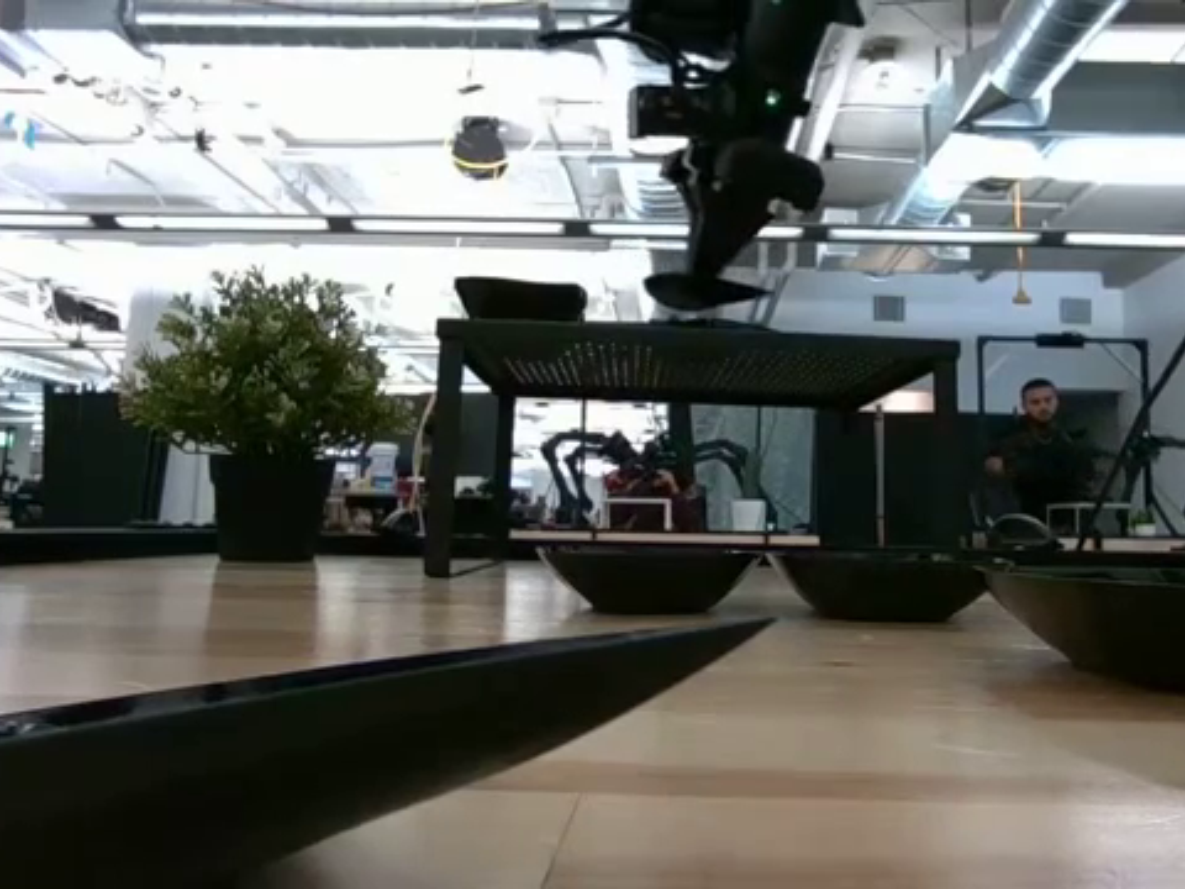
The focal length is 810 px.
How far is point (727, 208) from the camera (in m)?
0.55
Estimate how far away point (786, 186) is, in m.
0.48
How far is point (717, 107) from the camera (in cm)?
52.0
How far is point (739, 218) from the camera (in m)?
0.55
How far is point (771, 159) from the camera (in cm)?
47.0
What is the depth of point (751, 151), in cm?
46.5
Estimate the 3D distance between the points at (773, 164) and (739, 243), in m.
0.09
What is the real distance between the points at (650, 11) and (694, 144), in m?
0.09
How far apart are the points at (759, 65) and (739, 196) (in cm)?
8.3
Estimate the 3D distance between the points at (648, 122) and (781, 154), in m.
0.10
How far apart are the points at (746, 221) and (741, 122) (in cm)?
6.3
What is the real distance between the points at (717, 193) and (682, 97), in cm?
6.2
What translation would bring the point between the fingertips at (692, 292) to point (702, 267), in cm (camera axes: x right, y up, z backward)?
0.7, 1.5, 1.3
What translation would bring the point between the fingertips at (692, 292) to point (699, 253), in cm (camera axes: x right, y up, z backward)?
0.5, 2.4, 1.9
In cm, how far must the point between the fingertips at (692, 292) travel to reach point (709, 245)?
3.7
